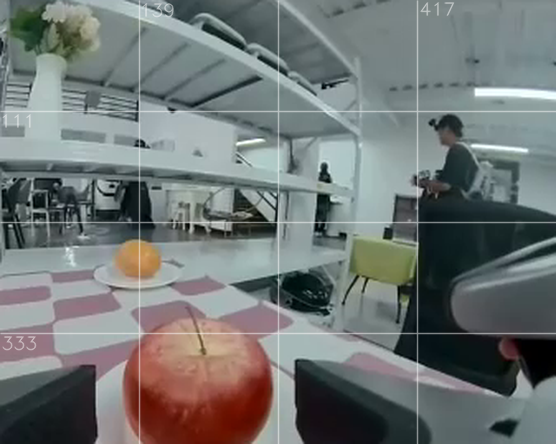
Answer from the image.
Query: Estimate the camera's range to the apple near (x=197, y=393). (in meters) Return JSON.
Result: {"result_m": 0.085}
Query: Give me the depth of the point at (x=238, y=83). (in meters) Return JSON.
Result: {"result_m": 1.066}
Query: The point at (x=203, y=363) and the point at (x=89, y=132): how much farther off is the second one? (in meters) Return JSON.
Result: {"result_m": 4.352}
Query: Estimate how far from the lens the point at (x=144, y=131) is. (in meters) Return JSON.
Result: {"result_m": 5.509}
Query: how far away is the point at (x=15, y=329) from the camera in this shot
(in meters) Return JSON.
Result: {"result_m": 0.150}
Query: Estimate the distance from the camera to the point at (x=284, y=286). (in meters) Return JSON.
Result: {"result_m": 1.799}
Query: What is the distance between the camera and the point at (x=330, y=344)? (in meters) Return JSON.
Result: {"result_m": 0.257}
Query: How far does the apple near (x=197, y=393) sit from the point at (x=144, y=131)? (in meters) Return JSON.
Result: {"result_m": 6.752}
